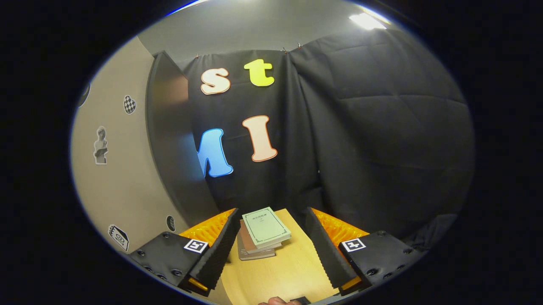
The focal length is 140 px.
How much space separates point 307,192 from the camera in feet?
2.82

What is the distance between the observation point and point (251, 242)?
48.8 cm

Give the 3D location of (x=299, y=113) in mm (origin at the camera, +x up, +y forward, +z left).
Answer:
(300, 786, -170)

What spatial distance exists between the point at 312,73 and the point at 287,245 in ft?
3.62

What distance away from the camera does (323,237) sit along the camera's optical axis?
86mm

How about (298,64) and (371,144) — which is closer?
(371,144)

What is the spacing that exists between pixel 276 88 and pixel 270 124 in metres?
0.29

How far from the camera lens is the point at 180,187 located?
1.017 feet

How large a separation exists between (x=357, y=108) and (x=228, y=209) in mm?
980

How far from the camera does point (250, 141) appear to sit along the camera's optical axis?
0.79 meters

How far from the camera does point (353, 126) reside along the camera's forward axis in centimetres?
58.9

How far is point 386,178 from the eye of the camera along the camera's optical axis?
1.607ft

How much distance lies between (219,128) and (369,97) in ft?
2.70

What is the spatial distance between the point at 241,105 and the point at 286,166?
521 millimetres

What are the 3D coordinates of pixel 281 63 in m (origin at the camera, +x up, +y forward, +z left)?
(0.777, 0.775, -0.068)

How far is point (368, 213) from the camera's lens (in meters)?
0.57

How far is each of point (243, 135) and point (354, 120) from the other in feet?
2.04

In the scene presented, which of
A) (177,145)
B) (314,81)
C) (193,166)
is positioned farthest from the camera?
(314,81)

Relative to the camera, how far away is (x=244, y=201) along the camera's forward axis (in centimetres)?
80.3

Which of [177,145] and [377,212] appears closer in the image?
[177,145]

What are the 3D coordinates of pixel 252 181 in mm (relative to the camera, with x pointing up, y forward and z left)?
(-182, 814, 119)

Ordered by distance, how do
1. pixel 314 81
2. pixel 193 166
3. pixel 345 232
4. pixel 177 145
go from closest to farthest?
pixel 345 232, pixel 177 145, pixel 193 166, pixel 314 81

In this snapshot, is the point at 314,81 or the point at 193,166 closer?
the point at 193,166
